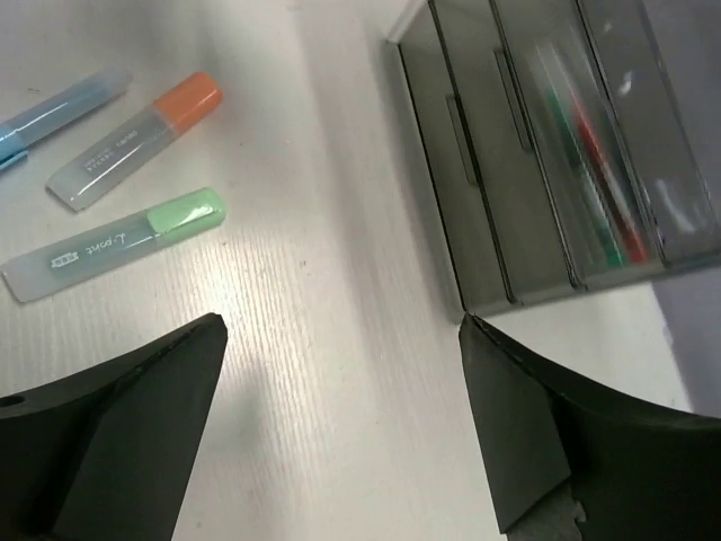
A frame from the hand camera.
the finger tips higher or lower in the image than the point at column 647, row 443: Higher.
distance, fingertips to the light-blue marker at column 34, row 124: 21.7 cm.
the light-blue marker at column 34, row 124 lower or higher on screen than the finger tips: Higher.
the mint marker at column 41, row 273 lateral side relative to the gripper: Left.
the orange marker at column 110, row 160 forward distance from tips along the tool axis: 12.8 cm.
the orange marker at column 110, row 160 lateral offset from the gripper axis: Left 13.8 cm.
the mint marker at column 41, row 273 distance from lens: 22.8 cm.
